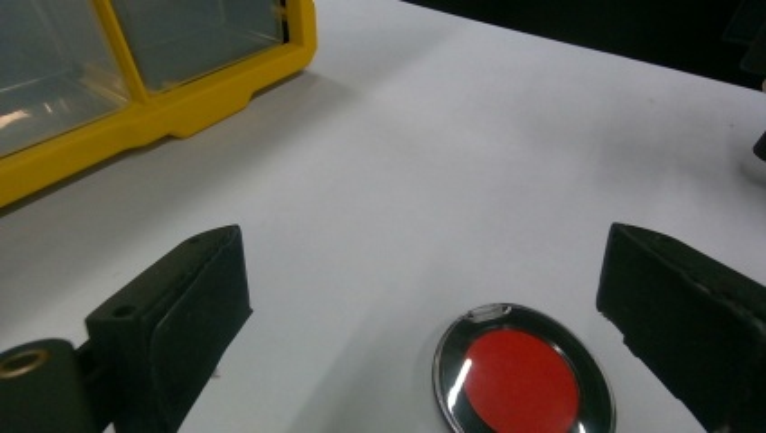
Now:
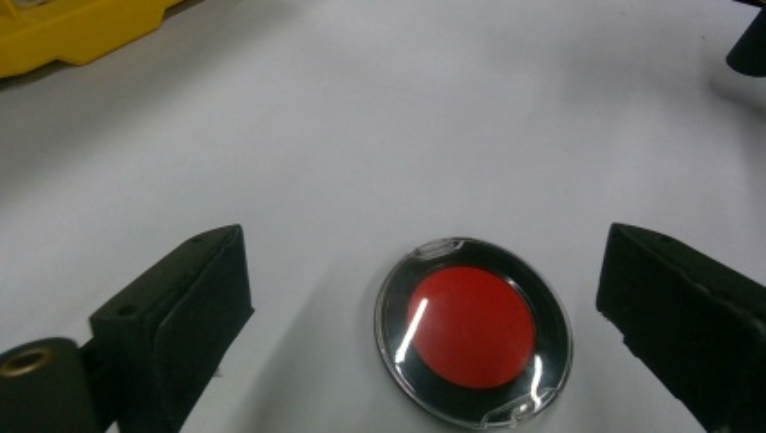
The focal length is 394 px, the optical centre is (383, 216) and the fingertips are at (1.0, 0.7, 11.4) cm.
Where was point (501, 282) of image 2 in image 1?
[547, 347]
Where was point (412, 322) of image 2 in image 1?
[466, 376]
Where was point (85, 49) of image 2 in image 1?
[189, 126]
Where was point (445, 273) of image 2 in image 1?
[496, 335]
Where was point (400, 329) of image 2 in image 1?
[455, 382]
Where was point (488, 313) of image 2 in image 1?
[536, 374]
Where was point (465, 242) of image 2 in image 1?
[512, 308]
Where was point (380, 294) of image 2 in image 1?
[437, 350]
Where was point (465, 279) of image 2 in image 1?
[514, 343]
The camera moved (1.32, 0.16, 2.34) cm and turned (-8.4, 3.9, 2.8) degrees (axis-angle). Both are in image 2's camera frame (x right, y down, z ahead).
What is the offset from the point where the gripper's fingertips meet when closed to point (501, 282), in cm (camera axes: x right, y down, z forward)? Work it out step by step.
In image 1: (547, 347)
Lens distortion: small, but the parallax is too slight for a reliable depth
Estimated depth ~ 13.6 cm
Right of the camera = (x - centre x) * depth / focal length = (501 - 383) * 13.6 / 394 = 4.1 cm
Down from the camera = (y - centre y) * depth / focal length = (282 - 216) * 13.6 / 394 = 2.3 cm
From the fingertips = (right, down, depth) - fingertips = (4.1, 2.3, 13.6) - (1.0, 0.7, 11.4) = (3.1, 1.6, 2.2) cm
Between the fingers? no
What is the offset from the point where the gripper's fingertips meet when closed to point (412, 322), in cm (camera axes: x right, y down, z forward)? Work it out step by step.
In image 1: (466, 376)
Lens distortion: small
Corrected for the turn = (466, 376) rotated by (8.4, -3.9, -2.8) degrees = (441, 307)
Parallax in x = 441 - 412 = 29 px
Pixels from centre = 441 - 383 = 58 px
Depth = (focal length * move right - pixels from centre * move ahead) / parallax = (394 * 1.32 - 58 * 2.34) / 29 = (520.08 - 135.72) / 29 = 384.36 / 29 = 13.3 cm
Right of the camera = (x - centre x) * depth / focal length = (412 - 383) * 13.3 / 394 = 1.0 cm
Down from the camera = (y - centre y) * depth / focal length = (322 - 216) * 13.3 / 394 = 3.6 cm
From the fingertips = (right, down, depth) - fingertips = (1.0, 3.6, 13.3) - (1.0, 0.7, 11.4) = (0.0, 2.9, 1.9) cm
Between the fingers? no
